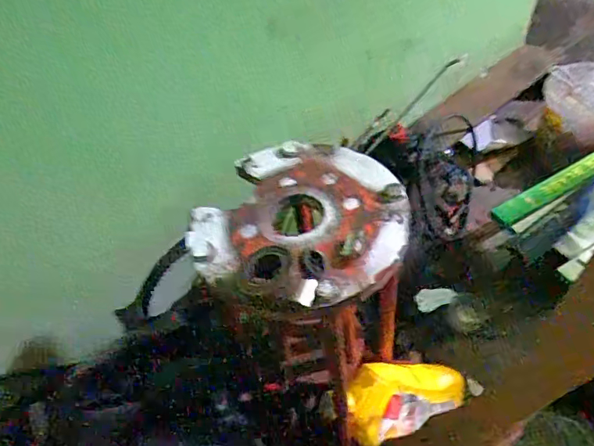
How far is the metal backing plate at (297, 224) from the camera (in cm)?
45.4
